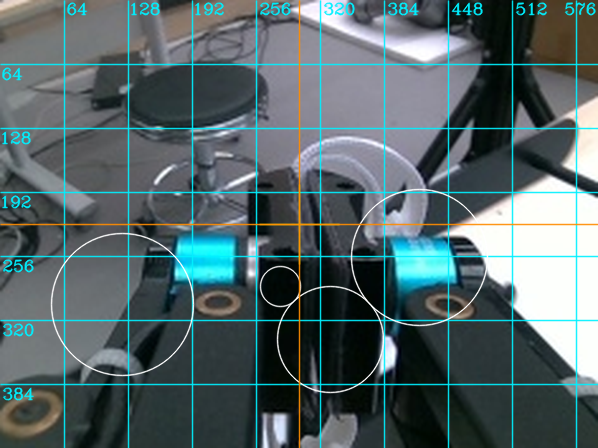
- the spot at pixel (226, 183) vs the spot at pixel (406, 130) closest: spot at pixel (226, 183)
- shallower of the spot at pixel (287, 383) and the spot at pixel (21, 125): spot at pixel (287, 383)
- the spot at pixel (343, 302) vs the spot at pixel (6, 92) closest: spot at pixel (343, 302)
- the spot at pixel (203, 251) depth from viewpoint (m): 0.09
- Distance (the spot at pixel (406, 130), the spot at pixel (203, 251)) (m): 1.83
